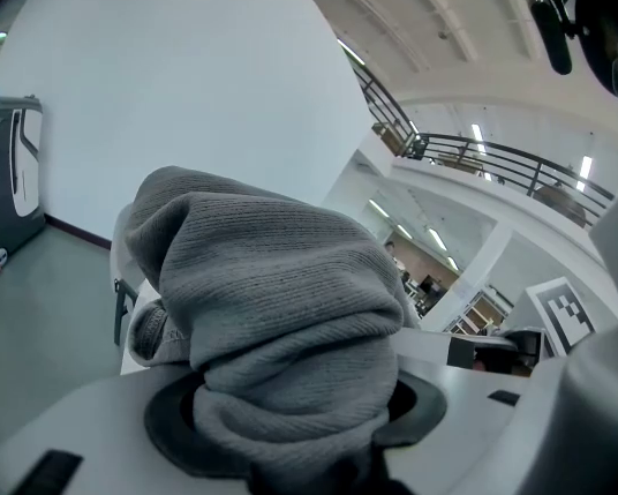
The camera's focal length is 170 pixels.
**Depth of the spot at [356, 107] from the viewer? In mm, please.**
1232 millimetres, roughly.

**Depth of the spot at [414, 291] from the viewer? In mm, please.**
6474 millimetres, roughly.

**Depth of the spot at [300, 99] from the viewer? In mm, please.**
1054 millimetres, roughly.

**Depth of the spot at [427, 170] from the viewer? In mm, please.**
2542 millimetres, roughly.

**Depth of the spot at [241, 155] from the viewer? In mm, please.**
1105 millimetres, roughly.

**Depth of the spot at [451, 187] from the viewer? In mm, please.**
2195 millimetres, roughly.

